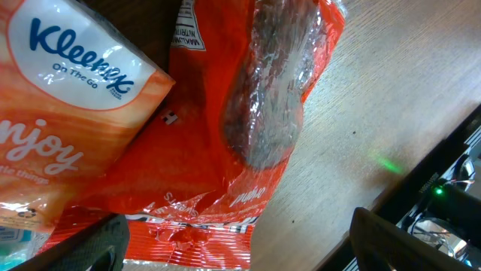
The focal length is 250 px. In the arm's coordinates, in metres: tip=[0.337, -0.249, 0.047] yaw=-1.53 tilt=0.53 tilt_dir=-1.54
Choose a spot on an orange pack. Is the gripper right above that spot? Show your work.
Orange pack: pixel (84, 89)
Where the gripper would land: (228, 209)
Offset right in the picture ~ -0.040 m
Offset up in the picture ~ 0.052 m
Picture right, in the arm's axes = (cos(yaw), sin(yaw)) = (cos(-1.53), sin(-1.53)) = (0.041, -0.999)
Picture up, in the arm's axes = (-sin(yaw), cos(yaw)) = (0.999, 0.041)
Move = offset right * picture right + offset up * picture up = -0.040 * (0.041, -0.999) + 0.052 * (0.999, 0.041) = (0.050, 0.042) m
Target = tip + move = (0.337, -0.249) + (0.050, 0.042) = (0.387, -0.207) m
Distance to move = sqrt(0.050**2 + 0.042**2) = 0.065 m
Lined up (within 0.02 m)? 0.065 >= 0.02, so no
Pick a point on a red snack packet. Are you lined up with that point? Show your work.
Red snack packet: pixel (194, 176)
Where the gripper would land: (228, 209)
Offset right in the picture ~ -0.010 m
Offset up in the picture ~ 0.015 m
Picture right, in the arm's axes = (cos(yaw), sin(yaw)) = (cos(-1.53), sin(-1.53)) = (0.041, -0.999)
Picture up, in the arm's axes = (-sin(yaw), cos(yaw)) = (0.999, 0.041)
Move = offset right * picture right + offset up * picture up = -0.010 * (0.041, -0.999) + 0.015 * (0.999, 0.041) = (0.015, 0.011) m
Target = tip + move = (0.337, -0.249) + (0.015, 0.011) = (0.352, -0.238) m
Distance to move = sqrt(0.015**2 + 0.011**2) = 0.019 m
Lined up (within 0.02 m)? 0.019 < 0.02, so yes
